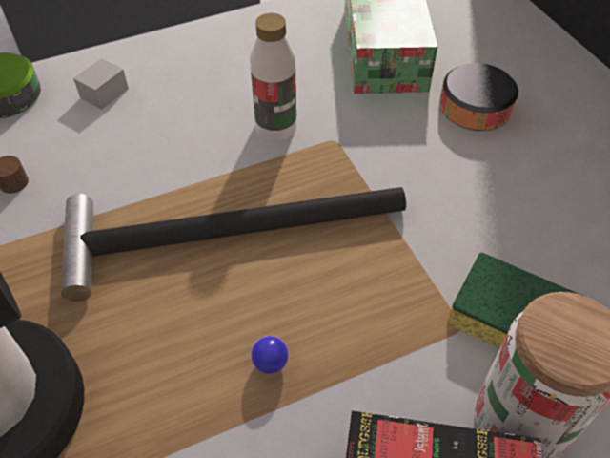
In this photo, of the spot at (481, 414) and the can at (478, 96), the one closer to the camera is the spot at (481, 414).
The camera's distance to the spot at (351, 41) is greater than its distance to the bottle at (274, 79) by 128mm.
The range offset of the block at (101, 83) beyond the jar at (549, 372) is 345mm.
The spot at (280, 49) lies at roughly 657mm from the camera.
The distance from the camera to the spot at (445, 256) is 641mm.
